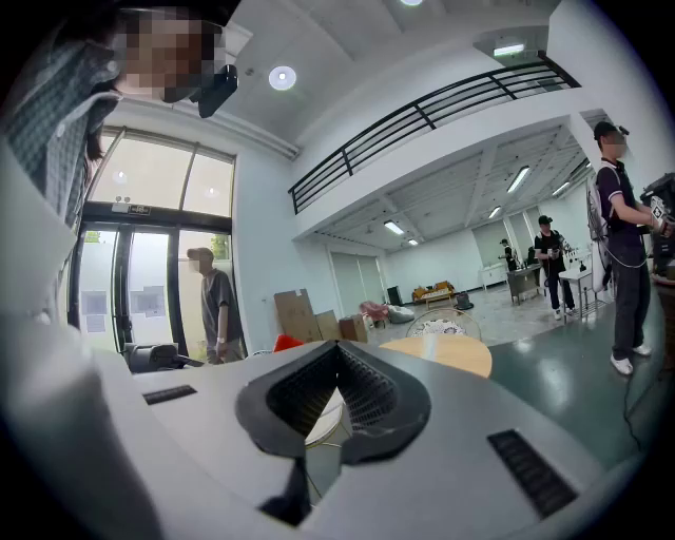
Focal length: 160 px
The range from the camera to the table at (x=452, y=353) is 0.45 meters.
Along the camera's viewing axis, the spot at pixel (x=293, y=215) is 3.39 meters out.
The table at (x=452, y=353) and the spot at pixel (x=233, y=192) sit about 3.60 meters from each other.
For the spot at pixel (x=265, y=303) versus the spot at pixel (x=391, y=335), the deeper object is the spot at pixel (x=391, y=335).
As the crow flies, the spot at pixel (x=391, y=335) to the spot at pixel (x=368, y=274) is 2.72 meters.
